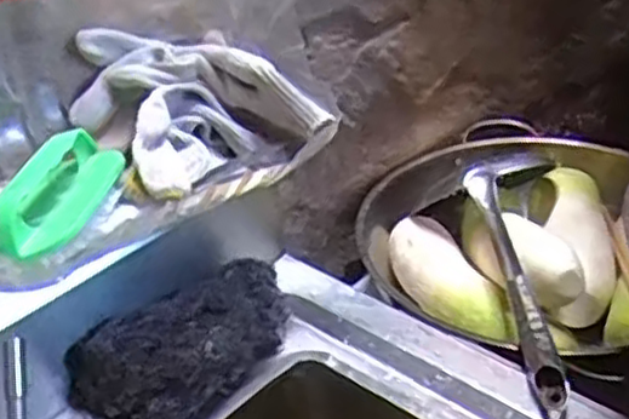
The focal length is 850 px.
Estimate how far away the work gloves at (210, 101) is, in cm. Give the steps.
Endpoints: (68, 111), (338, 122)
Actual span ~ 18.1 cm
Span in pixels = sqrt((338 - 68)**2 + (122 - 111)**2) = 270 px
Distance = focal length * actual span / span in pixels = 850 * 18.1 / 270 = 57.0 cm
